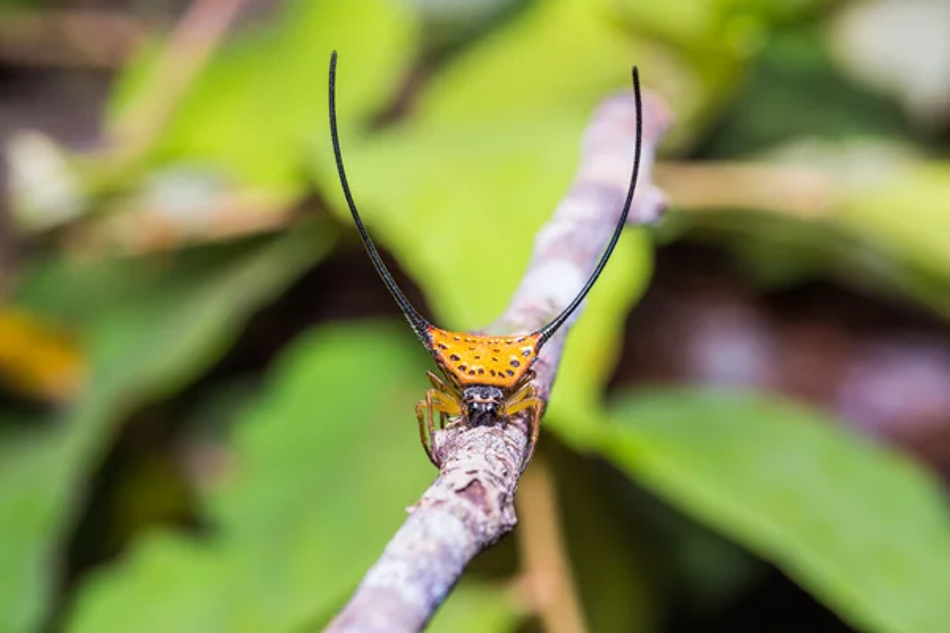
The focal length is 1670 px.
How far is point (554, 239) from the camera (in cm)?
12.1
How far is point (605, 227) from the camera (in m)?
0.12
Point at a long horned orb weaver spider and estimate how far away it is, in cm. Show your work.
Pixel: (475, 355)
Edges: (336, 54), (523, 469)
Size in the image = √((523 - 336)² + (469 - 54)²) = 455 px
Real size ≈ 3.3 cm
Distance = focal length × real size / size in the image = 1670 × 3.3 / 455 = 12.1 cm
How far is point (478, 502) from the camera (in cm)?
9.1
